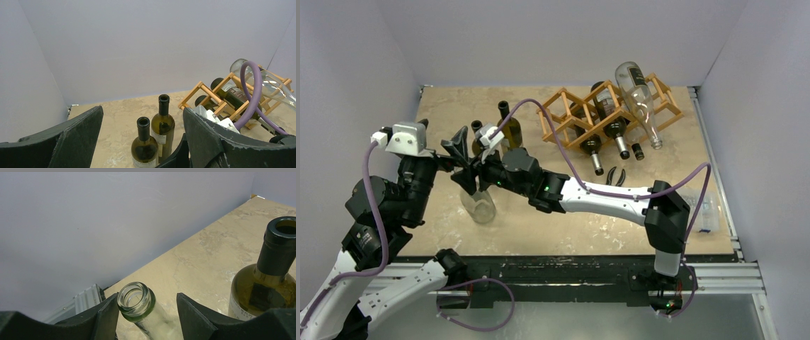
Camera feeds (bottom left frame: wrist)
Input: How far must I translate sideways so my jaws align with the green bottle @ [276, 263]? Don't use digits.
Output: One hundred twenty-five millimetres to the right.
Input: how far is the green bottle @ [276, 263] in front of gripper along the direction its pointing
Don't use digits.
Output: Nineteen millimetres.
